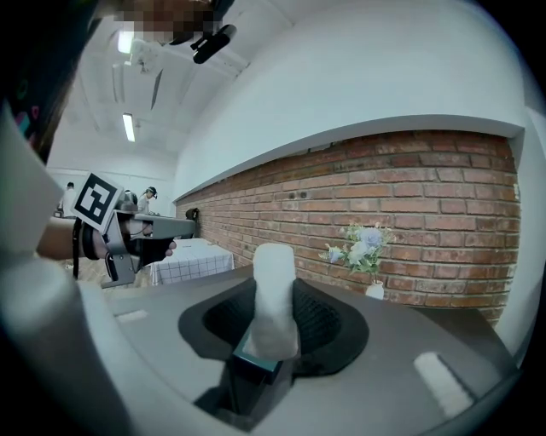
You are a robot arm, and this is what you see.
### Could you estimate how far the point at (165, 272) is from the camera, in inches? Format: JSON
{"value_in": 25.9}

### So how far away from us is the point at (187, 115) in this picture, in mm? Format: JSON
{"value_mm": 2074}

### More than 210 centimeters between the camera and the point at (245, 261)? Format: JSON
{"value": false}

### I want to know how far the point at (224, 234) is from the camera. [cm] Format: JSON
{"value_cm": 117.4}

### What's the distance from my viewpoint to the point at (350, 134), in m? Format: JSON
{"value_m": 0.418}

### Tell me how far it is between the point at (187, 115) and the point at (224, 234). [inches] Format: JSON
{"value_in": 116.7}

